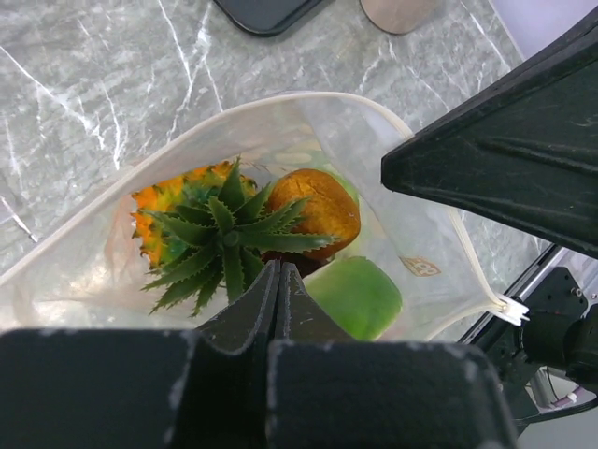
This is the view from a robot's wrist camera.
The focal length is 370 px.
[request] Is the separation between point <409, 190> and the camera under 6.3 cm? (Y/N)
[reply] N
[request] Distance between point <331, 37> and point <49, 293> please
(in cm)
[reply] roughly 37.8 cm
[request] Which is the more distant of point <331, 37> and point <121, 36>?
[reply] point <331, 37>
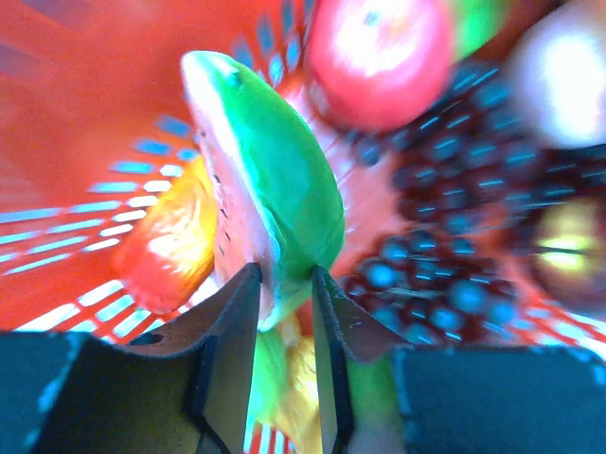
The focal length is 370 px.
[request] Is the separation between point <316, 49> and the camera under 40 cm? (Y/N)
[reply] Y
[request] Distance between point <476, 48> and point <249, 188> please
(in cm)
[reply] roughly 19.3 cm
[request] Which is the more distant of point <71, 116> and point <445, 153>?
[reply] point <445, 153>
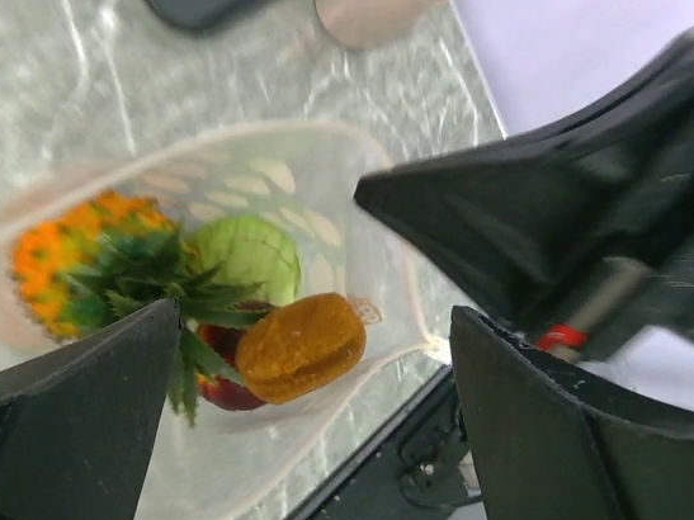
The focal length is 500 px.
[request] Is the separation between point <638, 335> and the camera under 9 cm? (Y/N)
[reply] N
[request] Distance between point <306, 386> and point <637, 350> please
(in cm)
[reply] roughly 65.0 cm
[request] Which is the more distant of point <637, 350> and point <547, 442>?
[reply] point <637, 350>
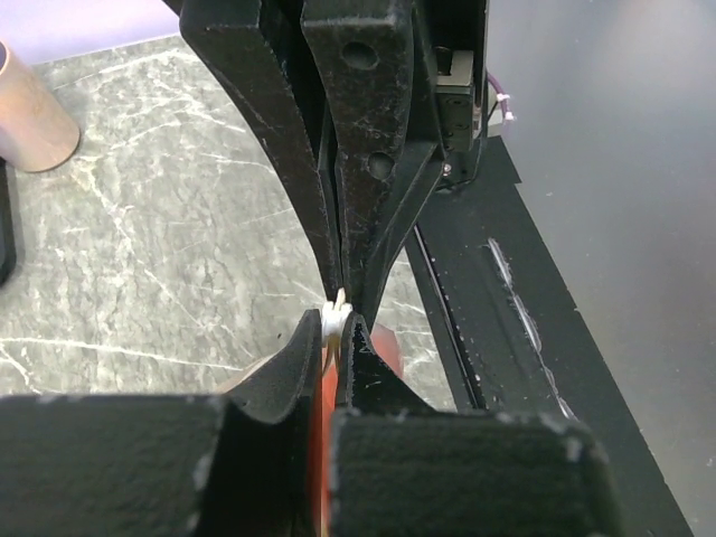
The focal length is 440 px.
[request] Is the separation between point <586, 236> and the camera under 100 cm? (Y/N)
[reply] Y
[request] Distance between point <99, 115> and point <289, 121> please
(in cm)
[reply] roughly 54.1 cm
[request] Which is the more distant of point <502, 312> and point <289, 121>?
[reply] point <502, 312>
